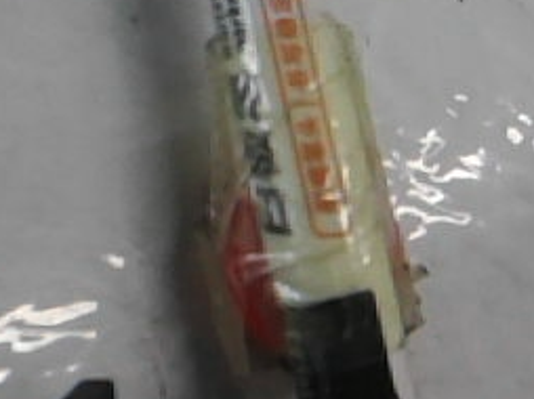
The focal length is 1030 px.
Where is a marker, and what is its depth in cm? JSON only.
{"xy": [307, 240], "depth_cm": 12.5}
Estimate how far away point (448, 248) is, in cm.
16.4
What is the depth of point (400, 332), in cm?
12.9
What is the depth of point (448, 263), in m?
0.164
